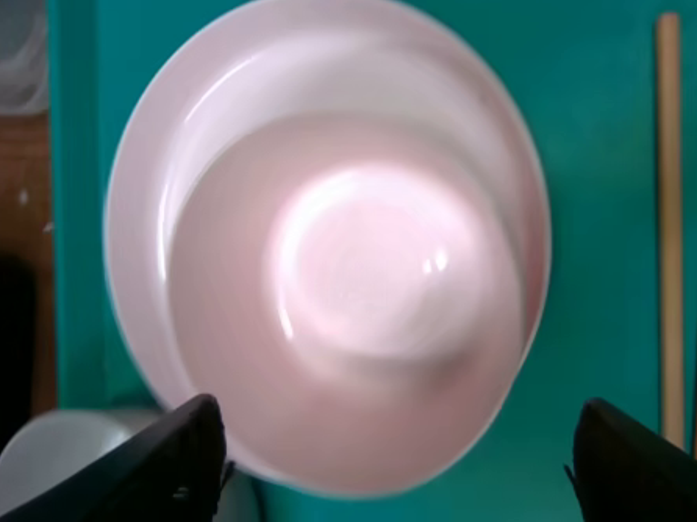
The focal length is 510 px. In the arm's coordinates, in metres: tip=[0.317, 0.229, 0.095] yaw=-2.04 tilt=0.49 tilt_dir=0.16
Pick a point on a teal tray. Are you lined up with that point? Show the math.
Teal tray: pixel (552, 16)
Spot straight below the gripper: (473, 328)
Offset right in the picture ≈ 0.025 m
Offset up in the picture ≈ 0.111 m
Picture right, in the arm's axes = (cos(yaw), sin(yaw)) = (cos(-2.04), sin(-2.04)) = (-0.452, -0.892)
Picture up, in the arm's axes = (-sin(yaw), cos(yaw)) = (0.892, -0.452)
Move = offset right × picture right + offset up × picture up = 0.025 × (-0.452, -0.892) + 0.111 × (0.892, -0.452) = (0.088, -0.072) m
Goal = tip + move = (0.317, 0.229) + (0.088, -0.072) = (0.405, 0.157) m
Length of the move = √(0.088² + (-0.072)²) = 0.114 m
Lined up (within 0.02 m)? 0.114 ≥ 0.02, so no
